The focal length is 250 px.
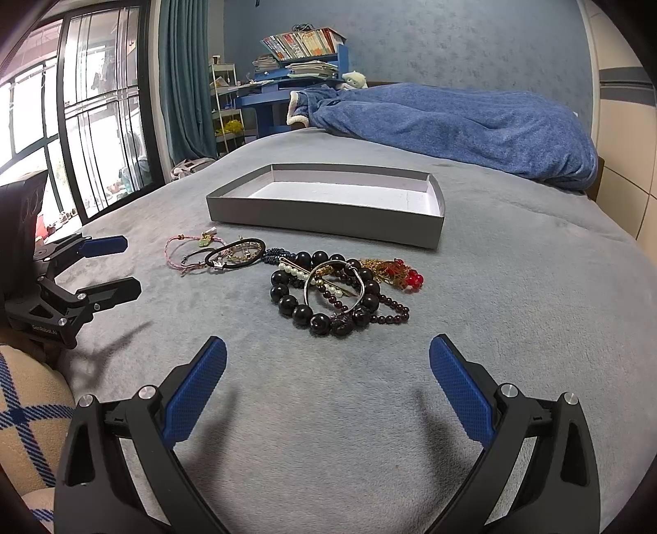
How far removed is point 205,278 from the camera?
0.217 m

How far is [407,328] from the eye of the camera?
16.5 centimetres

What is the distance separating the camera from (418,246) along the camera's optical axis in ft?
0.821

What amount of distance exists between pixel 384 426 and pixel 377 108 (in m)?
1.152

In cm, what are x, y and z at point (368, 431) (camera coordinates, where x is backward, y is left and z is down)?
(-10.8, -2.2, 8.2)

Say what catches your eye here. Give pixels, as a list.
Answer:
- plaid sleeve (29,410)

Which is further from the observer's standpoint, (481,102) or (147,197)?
(481,102)

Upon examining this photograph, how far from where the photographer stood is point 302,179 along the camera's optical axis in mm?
439

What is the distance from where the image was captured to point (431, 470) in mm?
85

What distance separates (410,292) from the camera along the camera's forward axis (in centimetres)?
19.7

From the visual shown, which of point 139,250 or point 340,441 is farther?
point 139,250

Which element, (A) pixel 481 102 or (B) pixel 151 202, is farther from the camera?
(A) pixel 481 102

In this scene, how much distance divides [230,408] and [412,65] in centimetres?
198.0

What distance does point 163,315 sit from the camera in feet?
0.573

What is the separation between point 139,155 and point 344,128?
1834 millimetres

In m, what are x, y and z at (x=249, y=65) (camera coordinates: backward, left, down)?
(-1.642, 0.680, -1.822)

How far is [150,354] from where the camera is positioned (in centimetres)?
14.2

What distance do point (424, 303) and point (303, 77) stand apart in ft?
4.776
